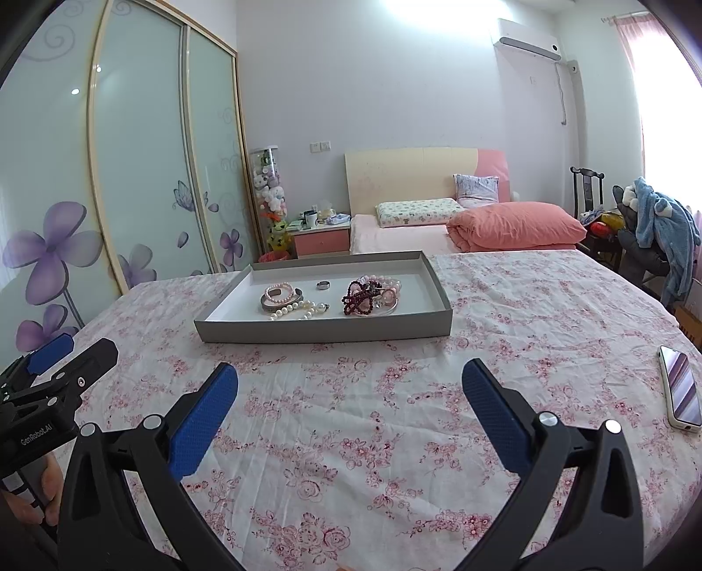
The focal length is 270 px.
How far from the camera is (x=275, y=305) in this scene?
40.5 centimetres

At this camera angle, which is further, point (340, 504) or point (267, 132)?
point (267, 132)

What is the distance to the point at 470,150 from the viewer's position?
2009 millimetres

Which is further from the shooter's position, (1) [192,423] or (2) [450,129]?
(2) [450,129]

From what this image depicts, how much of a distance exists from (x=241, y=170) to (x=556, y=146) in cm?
315.5

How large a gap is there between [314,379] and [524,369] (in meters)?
0.216

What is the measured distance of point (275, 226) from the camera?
2198 mm

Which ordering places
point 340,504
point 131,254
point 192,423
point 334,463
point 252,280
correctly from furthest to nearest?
point 131,254 > point 252,280 > point 334,463 > point 340,504 > point 192,423

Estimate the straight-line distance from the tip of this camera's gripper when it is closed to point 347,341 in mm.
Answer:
181

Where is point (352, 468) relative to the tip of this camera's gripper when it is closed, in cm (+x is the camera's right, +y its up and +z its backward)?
(0.0, -9.8, -3.9)

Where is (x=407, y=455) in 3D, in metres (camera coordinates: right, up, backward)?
(0.043, -0.128, -0.172)

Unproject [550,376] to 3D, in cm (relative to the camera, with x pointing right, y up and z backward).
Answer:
(20.2, -9.1, -20.7)

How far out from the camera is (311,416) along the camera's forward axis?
217 millimetres

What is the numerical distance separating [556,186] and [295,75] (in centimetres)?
280.7

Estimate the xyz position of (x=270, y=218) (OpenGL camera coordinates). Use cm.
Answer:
(-68.4, 56.5, -219.1)

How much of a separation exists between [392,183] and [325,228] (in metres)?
0.697

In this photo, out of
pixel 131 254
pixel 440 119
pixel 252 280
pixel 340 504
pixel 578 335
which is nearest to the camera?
pixel 340 504

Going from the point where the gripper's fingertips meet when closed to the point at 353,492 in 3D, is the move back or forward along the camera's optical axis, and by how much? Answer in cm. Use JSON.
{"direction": "forward", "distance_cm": 1.9}

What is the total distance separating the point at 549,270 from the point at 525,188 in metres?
2.418

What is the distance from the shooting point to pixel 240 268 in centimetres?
202.3

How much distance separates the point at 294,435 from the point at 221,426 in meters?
0.073

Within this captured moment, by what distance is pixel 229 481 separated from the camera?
0.154 meters

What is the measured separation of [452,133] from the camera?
2.021 m

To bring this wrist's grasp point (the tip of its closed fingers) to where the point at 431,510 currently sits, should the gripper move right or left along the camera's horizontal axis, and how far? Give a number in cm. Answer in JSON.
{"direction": "right", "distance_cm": 5.3}

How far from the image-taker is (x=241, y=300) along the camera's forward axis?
0.438m

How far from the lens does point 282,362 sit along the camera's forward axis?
288 mm

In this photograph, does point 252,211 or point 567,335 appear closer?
point 567,335
